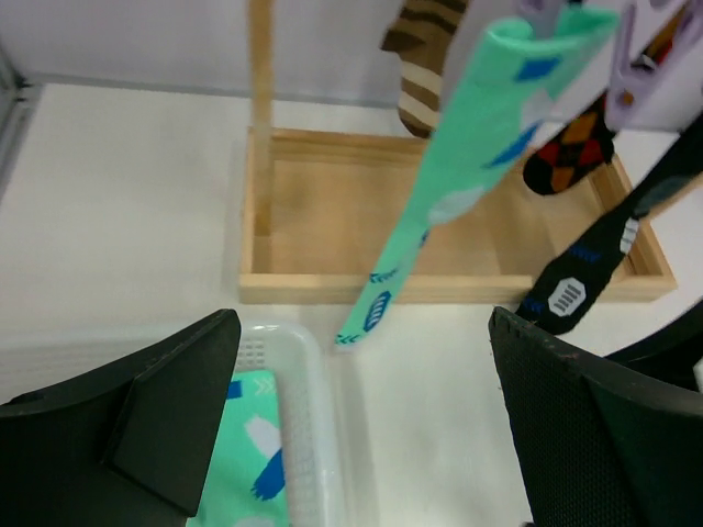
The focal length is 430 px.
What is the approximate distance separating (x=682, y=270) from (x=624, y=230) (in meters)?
0.267

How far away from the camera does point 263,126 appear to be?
38.9 cm

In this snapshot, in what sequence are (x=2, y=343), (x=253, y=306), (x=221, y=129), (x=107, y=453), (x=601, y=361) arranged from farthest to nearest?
1. (x=221, y=129)
2. (x=253, y=306)
3. (x=2, y=343)
4. (x=601, y=361)
5. (x=107, y=453)

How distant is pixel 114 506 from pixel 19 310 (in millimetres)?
495

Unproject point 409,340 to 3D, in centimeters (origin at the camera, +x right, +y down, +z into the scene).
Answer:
(6.3, 9.3, 51.9)

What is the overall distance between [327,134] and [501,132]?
1.169ft

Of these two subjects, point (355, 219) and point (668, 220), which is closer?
point (355, 219)

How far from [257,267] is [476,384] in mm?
297

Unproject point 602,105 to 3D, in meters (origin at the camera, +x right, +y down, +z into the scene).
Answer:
(0.298, -0.192, 0.515)

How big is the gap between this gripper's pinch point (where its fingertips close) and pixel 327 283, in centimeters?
33.4

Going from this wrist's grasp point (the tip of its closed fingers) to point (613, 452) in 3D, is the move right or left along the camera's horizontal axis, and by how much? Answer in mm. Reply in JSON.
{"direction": "right", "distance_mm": 44}

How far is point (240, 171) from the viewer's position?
1.958ft

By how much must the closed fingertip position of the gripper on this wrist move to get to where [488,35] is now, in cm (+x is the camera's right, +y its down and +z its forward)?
(6.4, -13.2, 6.0)

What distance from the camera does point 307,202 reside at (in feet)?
1.919

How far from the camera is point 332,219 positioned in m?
0.579

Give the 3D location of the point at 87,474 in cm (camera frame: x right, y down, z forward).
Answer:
(-4.5, 3.5, 7.1)

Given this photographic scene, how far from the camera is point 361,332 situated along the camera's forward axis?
444mm

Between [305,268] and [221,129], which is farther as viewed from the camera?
[221,129]

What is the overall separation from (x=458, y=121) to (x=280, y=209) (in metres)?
0.355

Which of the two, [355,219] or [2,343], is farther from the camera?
[355,219]

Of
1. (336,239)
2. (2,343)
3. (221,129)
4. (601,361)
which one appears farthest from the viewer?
(221,129)

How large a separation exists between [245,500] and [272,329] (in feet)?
0.480

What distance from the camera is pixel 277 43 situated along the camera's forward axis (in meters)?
0.626

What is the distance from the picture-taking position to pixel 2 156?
567 millimetres

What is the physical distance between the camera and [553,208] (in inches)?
25.90

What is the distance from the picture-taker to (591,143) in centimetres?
54.0

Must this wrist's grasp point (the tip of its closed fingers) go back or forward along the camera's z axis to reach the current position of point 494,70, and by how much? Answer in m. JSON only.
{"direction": "forward", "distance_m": 0.073}
